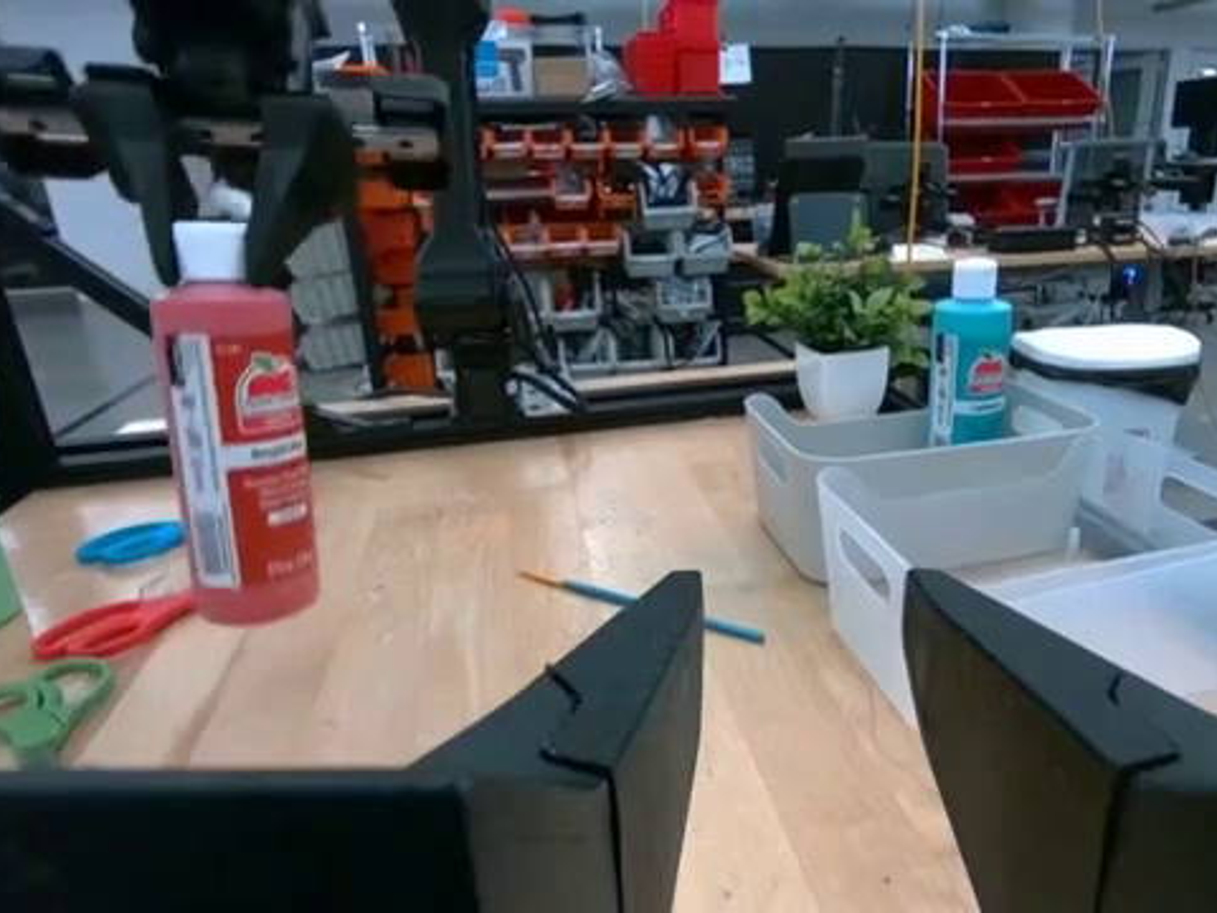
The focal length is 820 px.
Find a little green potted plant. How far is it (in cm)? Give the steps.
Pixel: (845, 305)
Endpoints: (792, 264), (888, 371)
Span in pixels = √((888 - 792)² + (371 - 264)²) = 144 px
Physical span ≈ 12.9 cm
Distance from the camera = focal length × physical span / span in pixels = 820 × 12.9 / 144 = 73.5 cm
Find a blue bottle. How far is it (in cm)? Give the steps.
Pixel: (974, 320)
Endpoints: (931, 352), (1007, 352)
Span in pixels = 1007 - 931 = 76 px
Physical span ≈ 4.8 cm
Distance from the camera = focal length × physical span / span in pixels = 820 × 4.8 / 76 = 51.8 cm
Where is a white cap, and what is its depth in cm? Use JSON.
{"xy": [206, 239], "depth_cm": 31.0}
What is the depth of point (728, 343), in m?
2.747
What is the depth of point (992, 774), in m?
0.079
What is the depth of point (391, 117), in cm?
36.0
